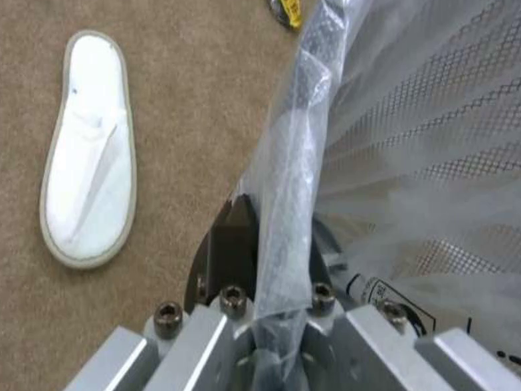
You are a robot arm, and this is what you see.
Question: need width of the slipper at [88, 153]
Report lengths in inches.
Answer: Around 4.1 inches

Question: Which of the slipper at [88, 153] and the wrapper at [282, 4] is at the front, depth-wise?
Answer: The slipper

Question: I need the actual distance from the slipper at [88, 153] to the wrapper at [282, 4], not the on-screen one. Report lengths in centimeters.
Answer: Around 42.5 centimeters

